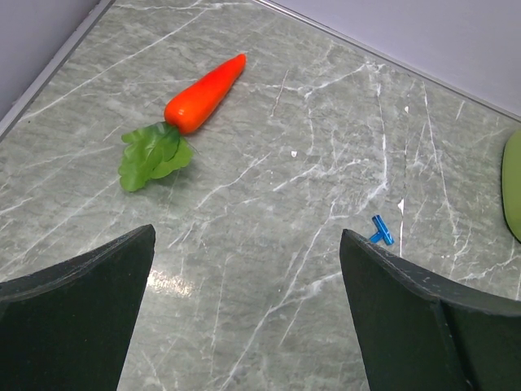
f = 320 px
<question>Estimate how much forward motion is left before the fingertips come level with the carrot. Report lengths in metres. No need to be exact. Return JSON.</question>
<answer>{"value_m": 0.28}</answer>
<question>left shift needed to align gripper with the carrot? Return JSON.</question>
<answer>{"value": true}</answer>
